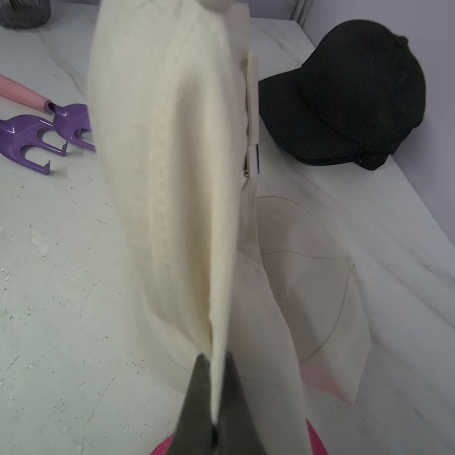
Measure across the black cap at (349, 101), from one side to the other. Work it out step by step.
Physical span ≈ 18.6 cm
Opposite edges: (313, 52), (388, 155)
Span in pixels = √((388 - 313)² + (155 - 52)²) = 127 px
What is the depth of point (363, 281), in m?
0.318
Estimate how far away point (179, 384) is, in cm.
23.5
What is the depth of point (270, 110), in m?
0.390
